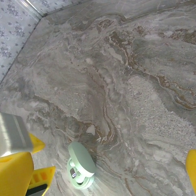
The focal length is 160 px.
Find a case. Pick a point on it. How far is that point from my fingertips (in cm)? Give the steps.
Where the fingertips would meet: at (109, 158), depth ~ 9.3 cm
Case: at (81, 166), depth ~ 22.2 cm
Ahead = object depth - fingertip depth = 22.2 - 9.3 = 12.9 cm
Right of the fingertips ~ -3.9 cm
Down from the fingertips ~ 6.1 cm
Total distance = sqrt(ahead**2 + right**2 + down**2) = sqrt(12.9**2 + (-3.9)**2 + 6.1**2) = 14.8 cm
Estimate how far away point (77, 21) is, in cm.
52.7
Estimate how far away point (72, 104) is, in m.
0.36
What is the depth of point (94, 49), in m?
0.40
